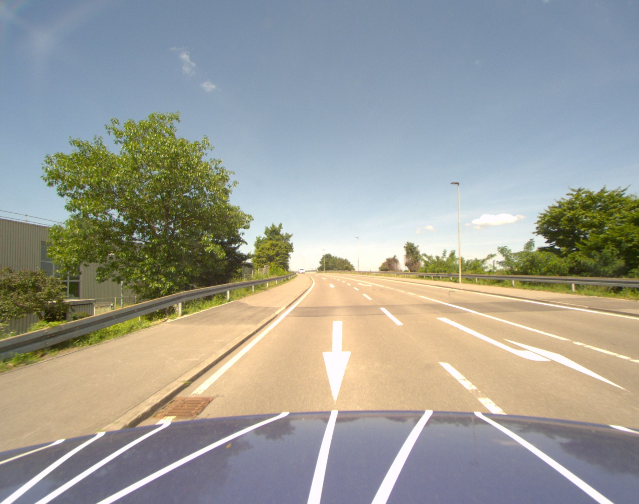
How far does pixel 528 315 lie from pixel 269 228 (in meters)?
50.8

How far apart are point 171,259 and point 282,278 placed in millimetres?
12714

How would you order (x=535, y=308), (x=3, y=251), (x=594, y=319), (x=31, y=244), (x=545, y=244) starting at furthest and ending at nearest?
(x=31, y=244)
(x=3, y=251)
(x=545, y=244)
(x=535, y=308)
(x=594, y=319)

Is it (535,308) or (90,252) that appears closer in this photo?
(535,308)

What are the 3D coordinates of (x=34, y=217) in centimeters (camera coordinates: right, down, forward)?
(-2581, -305, 2721)

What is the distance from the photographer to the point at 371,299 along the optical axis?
46.2 feet

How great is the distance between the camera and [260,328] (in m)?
7.56

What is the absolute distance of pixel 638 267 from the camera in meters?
11.4

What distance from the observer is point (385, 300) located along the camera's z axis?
13.5m

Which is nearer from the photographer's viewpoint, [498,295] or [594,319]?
[594,319]

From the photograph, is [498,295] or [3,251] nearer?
[498,295]

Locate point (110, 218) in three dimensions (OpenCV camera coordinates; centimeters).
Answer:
(-1000, -154, 1422)

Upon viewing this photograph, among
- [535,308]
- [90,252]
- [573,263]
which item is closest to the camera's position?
[535,308]

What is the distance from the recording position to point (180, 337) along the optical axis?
6488 millimetres

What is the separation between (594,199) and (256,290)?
19126 mm

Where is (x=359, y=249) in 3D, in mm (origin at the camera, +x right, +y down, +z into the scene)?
(8793, -388, 60552)

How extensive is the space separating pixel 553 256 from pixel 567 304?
17.1 ft

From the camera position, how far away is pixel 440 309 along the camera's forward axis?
33.2 feet

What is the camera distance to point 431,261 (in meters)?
30.5

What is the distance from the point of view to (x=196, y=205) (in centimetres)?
1700

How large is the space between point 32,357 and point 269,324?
481 cm

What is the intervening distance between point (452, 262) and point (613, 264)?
1457 centimetres

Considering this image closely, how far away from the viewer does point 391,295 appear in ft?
51.6
